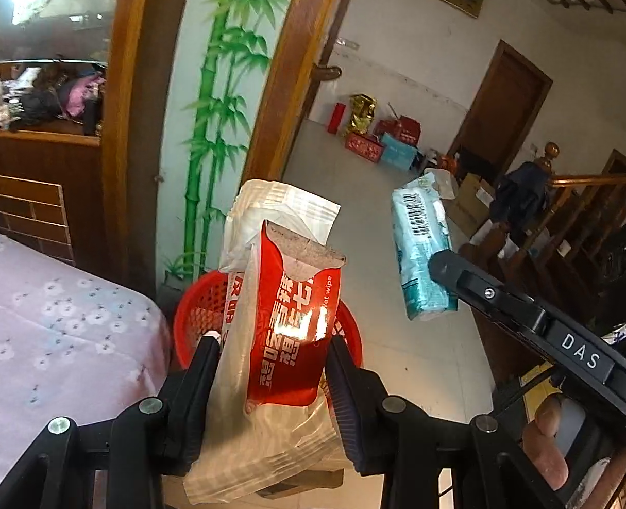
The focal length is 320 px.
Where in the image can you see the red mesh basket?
[198,311]

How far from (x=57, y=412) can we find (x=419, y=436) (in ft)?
1.03

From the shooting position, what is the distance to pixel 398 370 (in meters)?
1.40

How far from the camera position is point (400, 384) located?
1343mm

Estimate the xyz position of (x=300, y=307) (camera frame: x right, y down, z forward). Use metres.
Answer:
(-0.004, 0.018, 0.108)

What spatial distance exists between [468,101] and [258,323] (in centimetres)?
433.8

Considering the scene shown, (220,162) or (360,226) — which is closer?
(220,162)

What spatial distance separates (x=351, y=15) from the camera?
295.9 centimetres

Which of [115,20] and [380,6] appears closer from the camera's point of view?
[115,20]

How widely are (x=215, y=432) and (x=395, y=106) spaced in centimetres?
410.2

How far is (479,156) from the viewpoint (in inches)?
148.08

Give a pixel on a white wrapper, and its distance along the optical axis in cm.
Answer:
(270, 224), 11.2 cm

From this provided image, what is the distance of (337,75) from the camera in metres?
0.68

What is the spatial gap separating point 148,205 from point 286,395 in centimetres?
62.9

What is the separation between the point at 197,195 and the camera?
636 mm

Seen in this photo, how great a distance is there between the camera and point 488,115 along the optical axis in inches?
134.74

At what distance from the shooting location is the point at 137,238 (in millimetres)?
613

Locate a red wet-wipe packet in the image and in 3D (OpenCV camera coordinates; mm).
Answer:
(293, 322), at (-6, 23, 106)

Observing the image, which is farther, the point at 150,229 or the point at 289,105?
the point at 150,229

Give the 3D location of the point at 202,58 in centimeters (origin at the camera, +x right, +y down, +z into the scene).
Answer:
(-18.2, -34.8, 45.5)

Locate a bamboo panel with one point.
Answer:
[218, 74]
